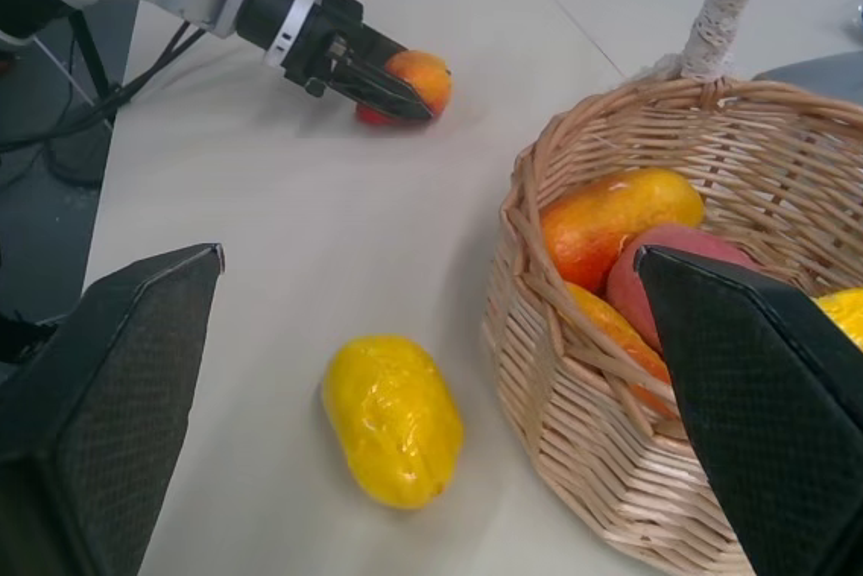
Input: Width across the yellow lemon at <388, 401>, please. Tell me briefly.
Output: The physical width of the yellow lemon at <388, 401> comes out to 1.8 inches.
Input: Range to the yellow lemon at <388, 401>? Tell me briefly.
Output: Relative to the camera, the yellow lemon at <388, 401> sits at a depth of 9.4 inches.
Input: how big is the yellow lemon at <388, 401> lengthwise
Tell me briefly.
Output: The object referred to as the yellow lemon at <388, 401> is roughly 2.8 inches long.
